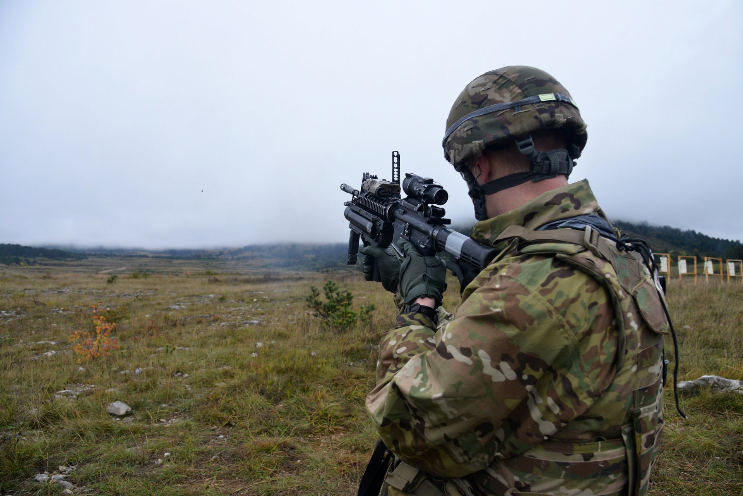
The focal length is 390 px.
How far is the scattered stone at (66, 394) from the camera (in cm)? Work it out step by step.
Edges: (55, 394), (78, 393)
True size ≈ 29.2 cm
Size in pixels = √((78 - 55)² + (394 - 393)²) = 23 px
Depth = focal length × true size / size in pixels = 390 × 29.2 / 23 = 495.1 cm
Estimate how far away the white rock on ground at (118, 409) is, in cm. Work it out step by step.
Edges: (107, 405), (130, 411)
True size ≈ 27.0 cm
Size in pixels = √((130 - 107)² + (411 - 405)²) = 24 px
Depth = focal length × true size / size in pixels = 390 × 27.0 / 24 = 438.8 cm
